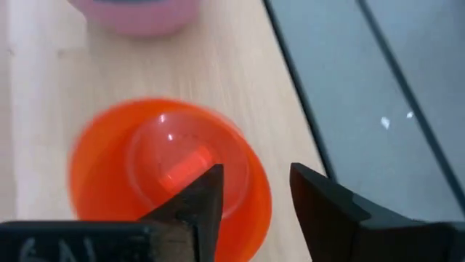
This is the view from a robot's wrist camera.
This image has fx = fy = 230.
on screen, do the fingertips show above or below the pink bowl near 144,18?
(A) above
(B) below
(B)

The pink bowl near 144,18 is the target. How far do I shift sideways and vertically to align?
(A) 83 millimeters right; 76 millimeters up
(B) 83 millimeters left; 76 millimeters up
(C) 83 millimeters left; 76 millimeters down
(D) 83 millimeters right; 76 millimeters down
(B)

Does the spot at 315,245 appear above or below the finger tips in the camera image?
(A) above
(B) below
(B)

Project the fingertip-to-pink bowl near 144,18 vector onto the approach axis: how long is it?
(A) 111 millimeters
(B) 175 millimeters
(A)

